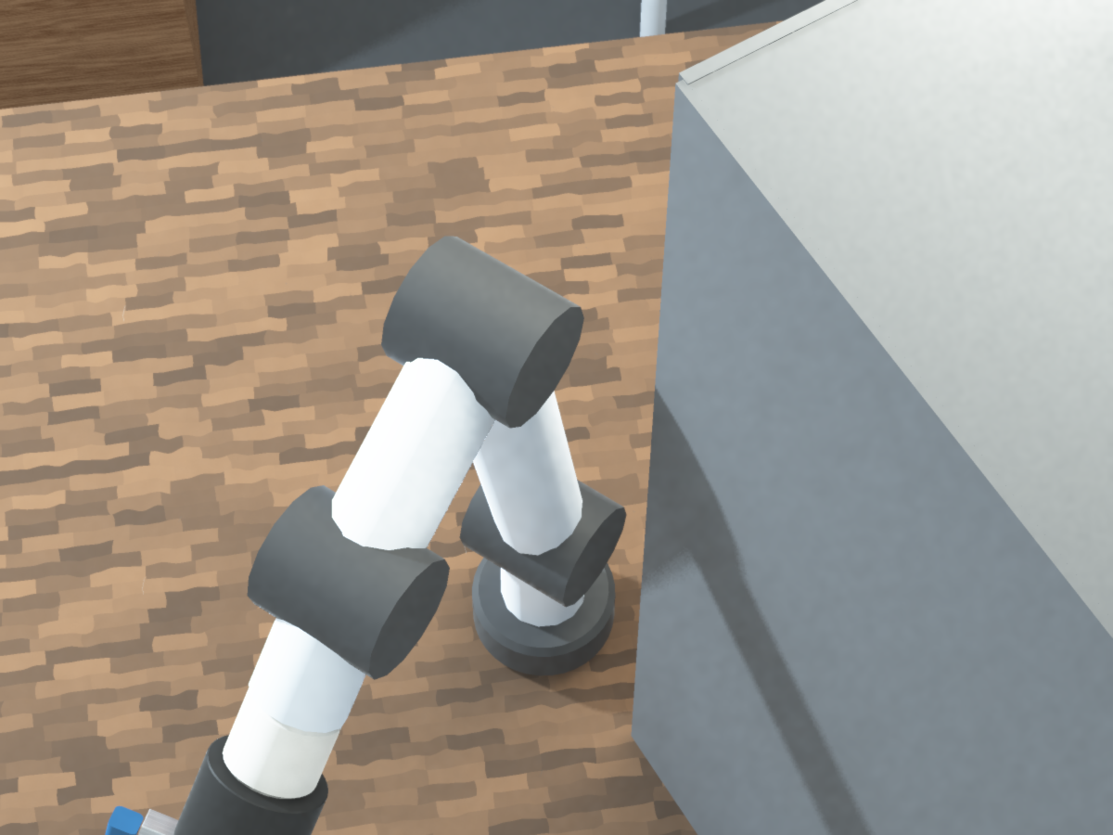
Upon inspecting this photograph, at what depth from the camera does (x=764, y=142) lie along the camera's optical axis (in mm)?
981

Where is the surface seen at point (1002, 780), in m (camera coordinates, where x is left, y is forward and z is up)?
(-0.177, 1.034, -0.144)

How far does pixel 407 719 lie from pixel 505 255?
1.097 feet

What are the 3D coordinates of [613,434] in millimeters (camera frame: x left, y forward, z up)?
(-36, 1647, -11)

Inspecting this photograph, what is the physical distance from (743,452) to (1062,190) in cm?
21.4

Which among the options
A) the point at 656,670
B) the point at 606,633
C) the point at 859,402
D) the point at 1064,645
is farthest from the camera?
the point at 606,633

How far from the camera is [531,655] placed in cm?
153.7

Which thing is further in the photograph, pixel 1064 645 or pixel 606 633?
pixel 606 633

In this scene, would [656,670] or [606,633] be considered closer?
[656,670]

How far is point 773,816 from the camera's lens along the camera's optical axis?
135.4cm

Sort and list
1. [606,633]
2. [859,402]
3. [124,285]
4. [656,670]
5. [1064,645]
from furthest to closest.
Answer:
[124,285] → [606,633] → [656,670] → [859,402] → [1064,645]

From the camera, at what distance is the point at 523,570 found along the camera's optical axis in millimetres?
1464

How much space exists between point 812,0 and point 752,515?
75.45 inches

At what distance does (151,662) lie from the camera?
61.73 inches

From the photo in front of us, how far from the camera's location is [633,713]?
1514 mm

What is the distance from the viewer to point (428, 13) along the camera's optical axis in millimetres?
2977

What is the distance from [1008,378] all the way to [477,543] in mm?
588

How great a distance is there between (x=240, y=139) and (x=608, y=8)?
1.281 metres

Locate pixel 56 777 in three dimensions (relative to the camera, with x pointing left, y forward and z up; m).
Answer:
(0.294, 1.531, -0.211)

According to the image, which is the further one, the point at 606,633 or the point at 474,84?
the point at 474,84

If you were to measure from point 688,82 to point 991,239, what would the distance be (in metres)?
0.131

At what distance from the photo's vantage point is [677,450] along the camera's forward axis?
120.7cm

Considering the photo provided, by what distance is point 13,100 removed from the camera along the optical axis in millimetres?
2803
